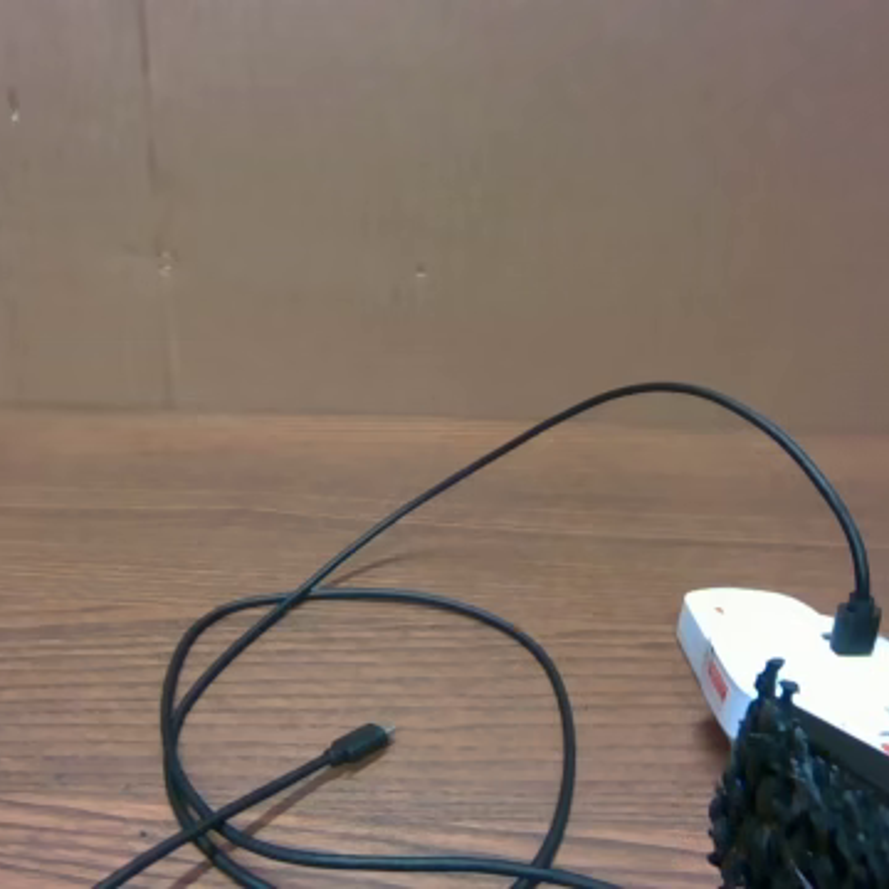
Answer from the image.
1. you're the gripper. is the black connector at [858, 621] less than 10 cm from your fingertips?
no
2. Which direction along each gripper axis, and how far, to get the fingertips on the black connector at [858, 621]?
18.4 cm to the right, then 10.8 cm down, then 16.5 cm forward
